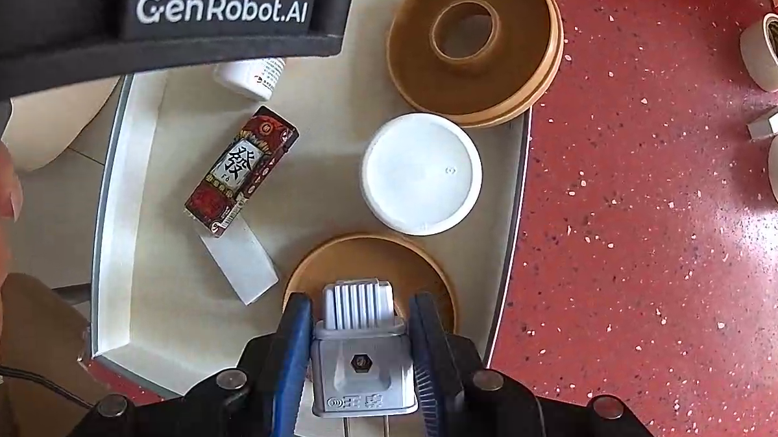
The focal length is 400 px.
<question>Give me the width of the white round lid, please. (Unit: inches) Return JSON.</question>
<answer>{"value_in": 1.5}</answer>
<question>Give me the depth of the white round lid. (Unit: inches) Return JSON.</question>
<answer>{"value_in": 4.9}</answer>
